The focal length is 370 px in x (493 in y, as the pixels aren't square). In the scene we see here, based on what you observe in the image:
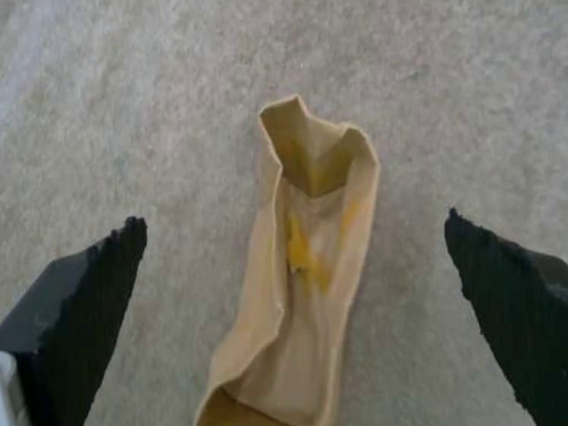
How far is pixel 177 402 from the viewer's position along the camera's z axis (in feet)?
0.93

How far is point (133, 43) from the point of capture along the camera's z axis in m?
0.43

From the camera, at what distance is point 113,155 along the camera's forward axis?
0.39 m

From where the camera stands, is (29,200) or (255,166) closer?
(255,166)

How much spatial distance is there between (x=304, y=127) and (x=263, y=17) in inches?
7.00

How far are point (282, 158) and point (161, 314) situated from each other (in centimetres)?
14.5

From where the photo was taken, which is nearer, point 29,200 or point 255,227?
point 255,227

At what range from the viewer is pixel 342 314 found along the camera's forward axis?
0.20 m

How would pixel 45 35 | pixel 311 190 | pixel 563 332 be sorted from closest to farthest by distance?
pixel 563 332 → pixel 311 190 → pixel 45 35

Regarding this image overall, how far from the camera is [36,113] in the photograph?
45.2 cm

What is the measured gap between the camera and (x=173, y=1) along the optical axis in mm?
435

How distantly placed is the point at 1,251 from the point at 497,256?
47.5 centimetres

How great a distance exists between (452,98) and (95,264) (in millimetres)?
280

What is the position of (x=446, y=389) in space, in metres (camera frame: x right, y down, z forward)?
(0.102, 0.083, 0.233)

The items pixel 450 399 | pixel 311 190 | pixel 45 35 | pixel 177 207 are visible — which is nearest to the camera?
pixel 450 399

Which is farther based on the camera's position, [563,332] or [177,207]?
[177,207]

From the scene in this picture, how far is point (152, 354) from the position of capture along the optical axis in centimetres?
30.3

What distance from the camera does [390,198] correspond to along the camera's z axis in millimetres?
284

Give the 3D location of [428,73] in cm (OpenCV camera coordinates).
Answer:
(11.6, -8.4, 30.7)

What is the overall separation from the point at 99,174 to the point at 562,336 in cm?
40.0

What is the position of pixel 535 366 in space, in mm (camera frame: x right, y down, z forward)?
(60, 28, 89)

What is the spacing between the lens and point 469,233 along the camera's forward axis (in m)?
0.12
